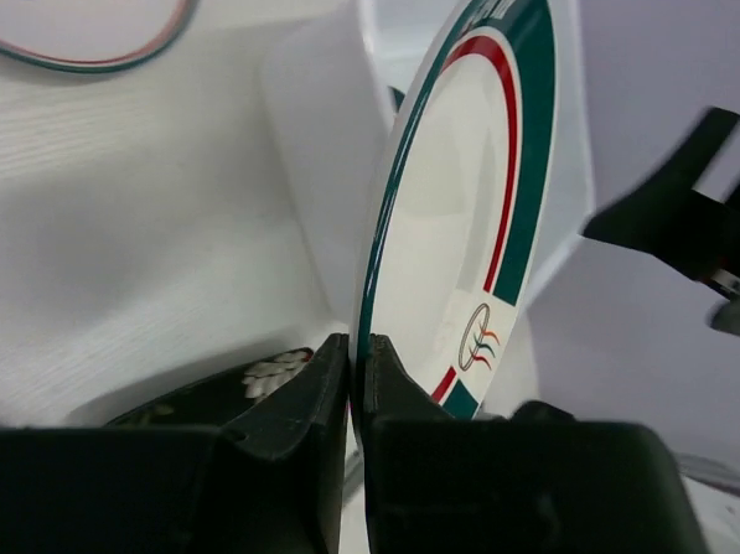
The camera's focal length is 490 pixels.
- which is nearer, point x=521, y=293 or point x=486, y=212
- Point x=486, y=212.
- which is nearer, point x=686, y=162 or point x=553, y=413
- Point x=686, y=162.
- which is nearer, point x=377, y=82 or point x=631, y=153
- Point x=377, y=82.
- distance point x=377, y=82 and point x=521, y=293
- Roughly 0.156 m.
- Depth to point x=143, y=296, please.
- Roughly 0.337 m.
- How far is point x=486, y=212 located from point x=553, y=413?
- Roughly 0.408 m.
